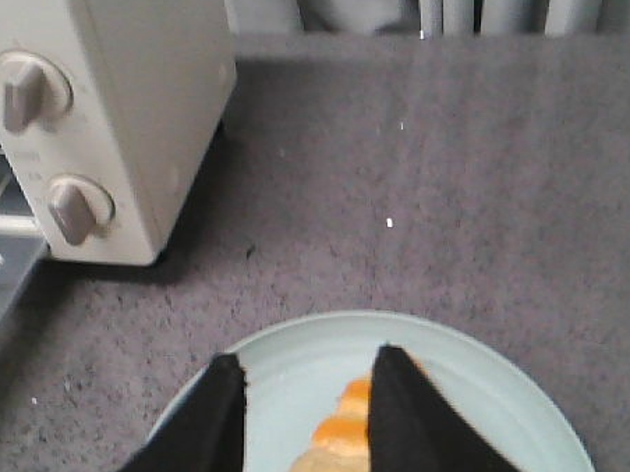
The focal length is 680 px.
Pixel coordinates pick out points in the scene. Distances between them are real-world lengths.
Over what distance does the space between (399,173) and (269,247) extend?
0.111m

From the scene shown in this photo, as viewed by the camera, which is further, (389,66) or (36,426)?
(389,66)

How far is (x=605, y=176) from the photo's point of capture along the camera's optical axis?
0.461 meters

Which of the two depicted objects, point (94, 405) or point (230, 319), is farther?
point (230, 319)

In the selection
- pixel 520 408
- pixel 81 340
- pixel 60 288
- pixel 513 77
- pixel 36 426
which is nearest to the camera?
pixel 520 408

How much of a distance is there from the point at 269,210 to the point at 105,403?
165 millimetres

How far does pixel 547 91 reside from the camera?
538mm

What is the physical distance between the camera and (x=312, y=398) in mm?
348

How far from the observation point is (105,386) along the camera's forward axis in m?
0.370

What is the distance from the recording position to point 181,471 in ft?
0.257

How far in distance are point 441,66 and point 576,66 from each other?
0.357 ft

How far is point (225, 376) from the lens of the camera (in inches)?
4.00

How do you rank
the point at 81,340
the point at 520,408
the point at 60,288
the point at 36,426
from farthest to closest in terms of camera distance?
the point at 60,288 > the point at 81,340 > the point at 36,426 > the point at 520,408

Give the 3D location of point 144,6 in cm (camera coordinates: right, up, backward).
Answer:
(-8.8, 11.9, -35.1)

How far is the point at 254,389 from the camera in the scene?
0.351m

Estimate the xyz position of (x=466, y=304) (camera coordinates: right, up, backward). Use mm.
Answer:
(86, -39, -389)

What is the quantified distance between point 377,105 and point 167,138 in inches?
8.13

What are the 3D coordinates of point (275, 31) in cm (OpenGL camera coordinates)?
(-3.8, 19.6, -64.7)

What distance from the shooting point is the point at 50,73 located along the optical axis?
1.002 feet

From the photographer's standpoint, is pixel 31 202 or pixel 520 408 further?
pixel 31 202

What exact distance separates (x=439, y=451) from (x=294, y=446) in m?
0.262

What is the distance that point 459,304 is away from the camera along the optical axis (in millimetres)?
390

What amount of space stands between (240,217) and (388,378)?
365mm
